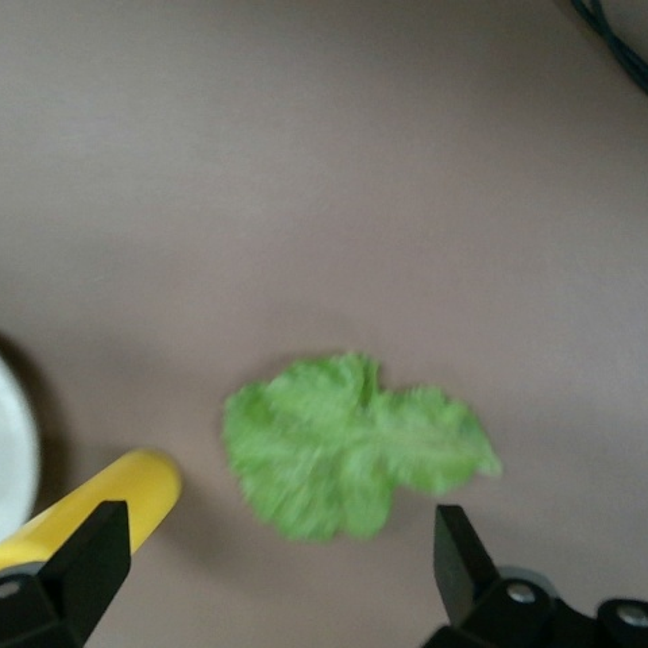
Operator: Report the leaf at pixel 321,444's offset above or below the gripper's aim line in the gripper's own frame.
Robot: 3.2 centimetres down
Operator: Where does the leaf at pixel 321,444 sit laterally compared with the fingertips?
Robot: 1.3 centimetres to the right
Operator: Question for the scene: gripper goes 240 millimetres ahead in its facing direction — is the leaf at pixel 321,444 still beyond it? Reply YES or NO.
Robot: NO
